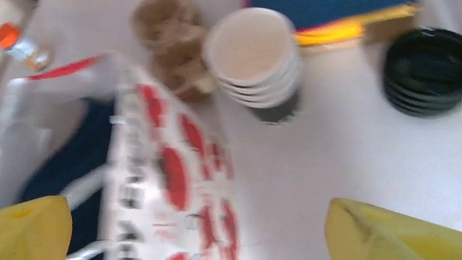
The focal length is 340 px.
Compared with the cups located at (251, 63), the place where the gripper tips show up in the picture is lower.
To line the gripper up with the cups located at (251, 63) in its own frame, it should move 5.3 centimetres right and 5.2 centimetres down.
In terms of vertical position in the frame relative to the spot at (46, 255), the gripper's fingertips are further up.
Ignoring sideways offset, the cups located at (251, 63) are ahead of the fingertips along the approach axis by 24.3 centimetres.
